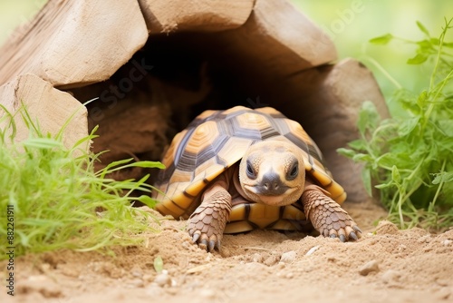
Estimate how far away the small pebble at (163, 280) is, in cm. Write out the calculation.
Edge pixels: (154, 279), (171, 279)
True span ≈ 6.9 cm
Span in pixels = 171 − 154 = 17 px
Focal length ≈ 520 px
Distance from the camera = focal length × true span ÷ span in pixels = 520 × 6.9 ÷ 17 = 211.1 cm
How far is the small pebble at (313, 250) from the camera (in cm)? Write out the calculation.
Edge pixels: (305, 256), (319, 245)
True span ≈ 8.7 cm
Span in pixels = √((319 − 305)² + (256 − 245)²) = 18 px
Distance from the camera = focal length × true span ÷ span in pixels = 520 × 8.7 ÷ 18 = 251.3 cm
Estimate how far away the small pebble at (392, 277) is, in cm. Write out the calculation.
Edge pixels: (381, 278), (400, 274)
True span ≈ 8.1 cm
Span in pixels = √((400 − 381)² + (278 − 274)²) = 19 px
Distance from the camera = focal length × true span ÷ span in pixels = 520 × 8.1 ÷ 19 = 221.7 cm
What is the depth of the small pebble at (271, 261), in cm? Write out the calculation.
Edge pixels: (265, 264), (276, 256)
True span ≈ 6.9 cm
Span in pixels = √((276 − 265)² + (264 − 256)²) = 14 px
Distance from the camera = focal length × true span ÷ span in pixels = 520 × 6.9 ÷ 14 = 256.3 cm
